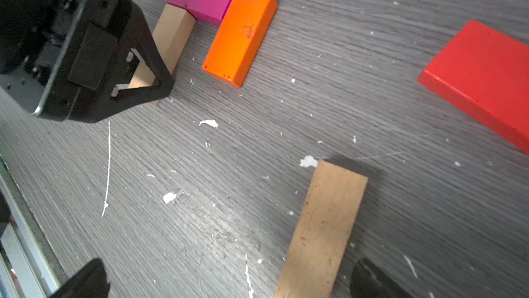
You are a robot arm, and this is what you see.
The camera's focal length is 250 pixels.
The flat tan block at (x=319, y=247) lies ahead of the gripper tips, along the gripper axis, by 2.5cm.
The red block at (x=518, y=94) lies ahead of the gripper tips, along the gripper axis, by 3.7cm.
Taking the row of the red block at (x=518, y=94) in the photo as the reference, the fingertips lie below it.
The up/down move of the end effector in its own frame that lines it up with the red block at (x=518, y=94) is 5.2cm up.
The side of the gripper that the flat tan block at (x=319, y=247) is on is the right.
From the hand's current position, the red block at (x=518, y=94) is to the right.
